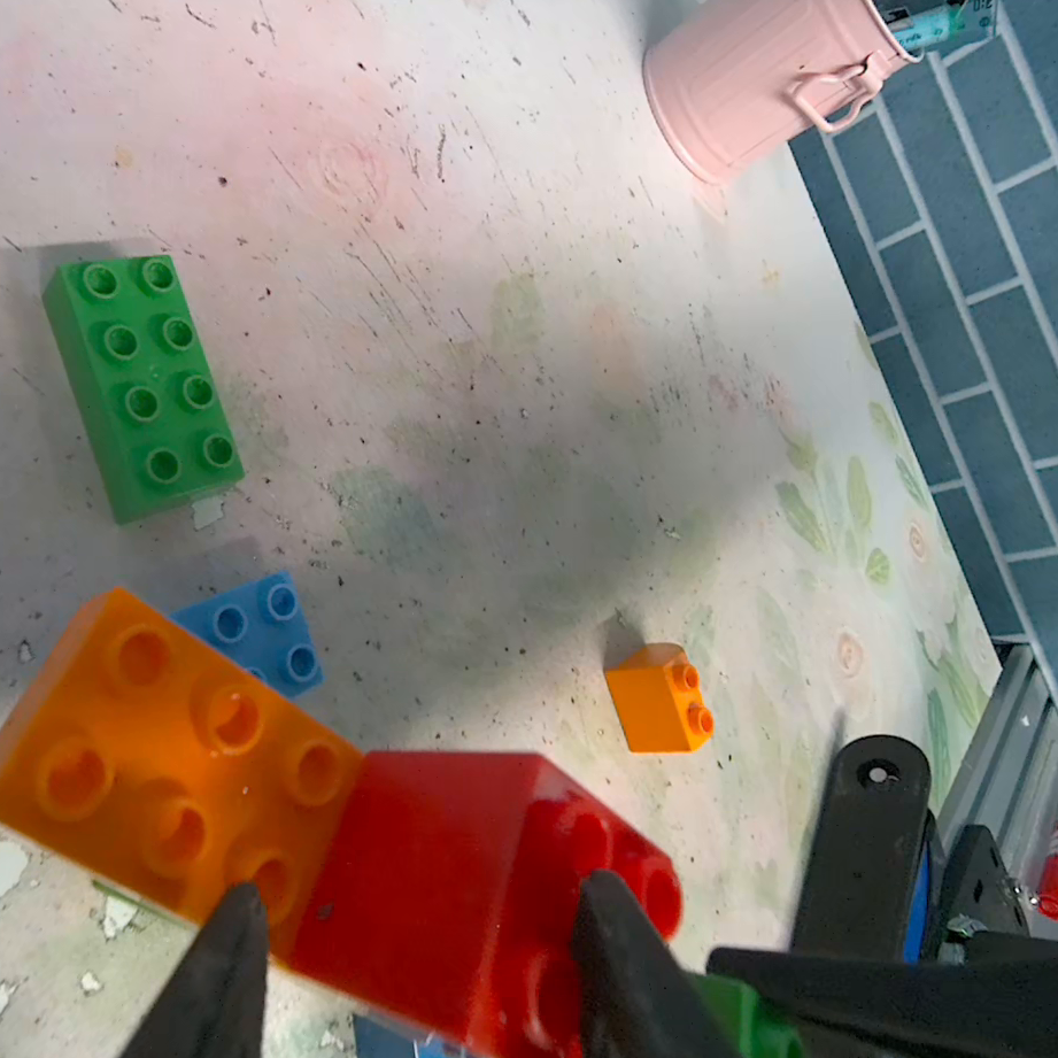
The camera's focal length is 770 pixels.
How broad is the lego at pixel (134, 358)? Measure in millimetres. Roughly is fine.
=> 34 mm
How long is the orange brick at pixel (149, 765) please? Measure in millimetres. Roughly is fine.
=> 46 mm
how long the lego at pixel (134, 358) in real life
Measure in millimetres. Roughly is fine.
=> 64 mm
